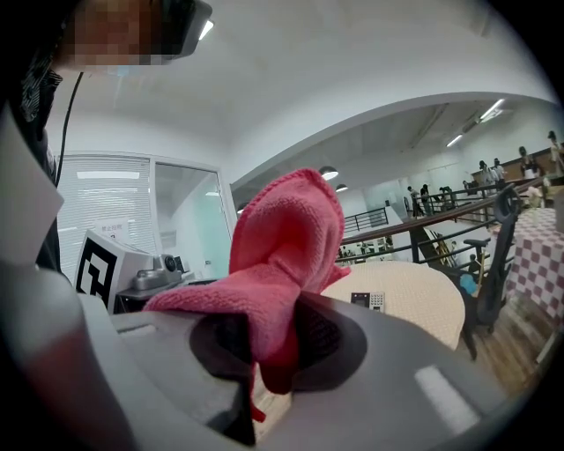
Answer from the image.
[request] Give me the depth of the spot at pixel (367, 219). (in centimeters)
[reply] Roughly 696.9cm.
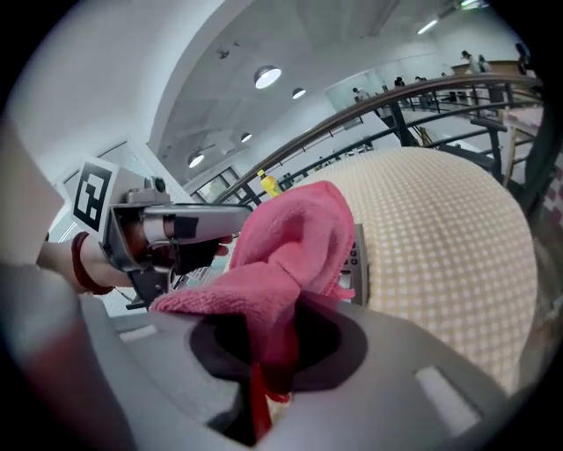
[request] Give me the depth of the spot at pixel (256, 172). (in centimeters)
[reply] Roughly 118.9cm.
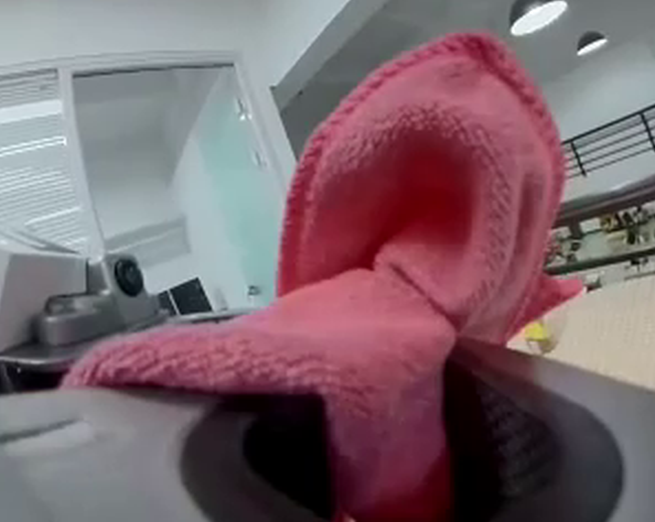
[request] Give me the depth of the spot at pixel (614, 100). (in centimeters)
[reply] Roughly 454.8cm.
